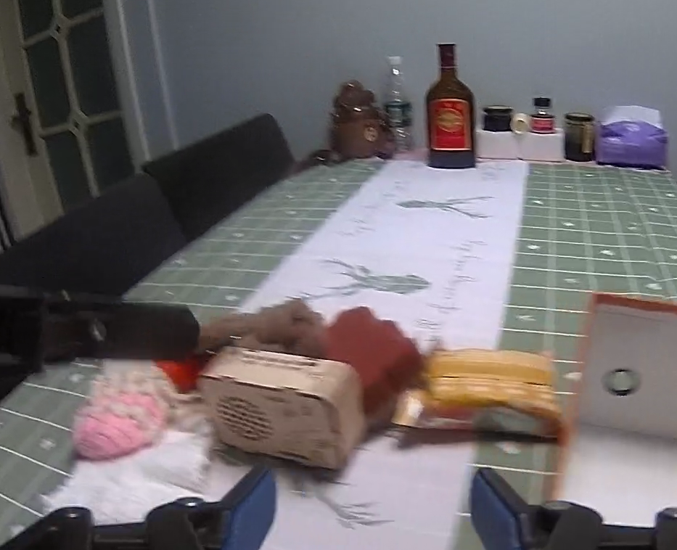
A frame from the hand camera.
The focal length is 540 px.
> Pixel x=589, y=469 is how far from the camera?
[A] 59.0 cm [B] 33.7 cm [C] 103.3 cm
[B]
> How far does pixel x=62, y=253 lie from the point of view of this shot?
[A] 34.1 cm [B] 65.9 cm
[B]
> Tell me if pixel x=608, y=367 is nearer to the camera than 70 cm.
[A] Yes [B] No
[A]
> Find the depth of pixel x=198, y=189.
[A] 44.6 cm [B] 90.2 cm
[B]
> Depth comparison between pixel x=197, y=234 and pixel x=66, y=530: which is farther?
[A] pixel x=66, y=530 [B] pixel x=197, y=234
[B]
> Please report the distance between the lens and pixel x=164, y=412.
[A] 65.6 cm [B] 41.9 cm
[B]
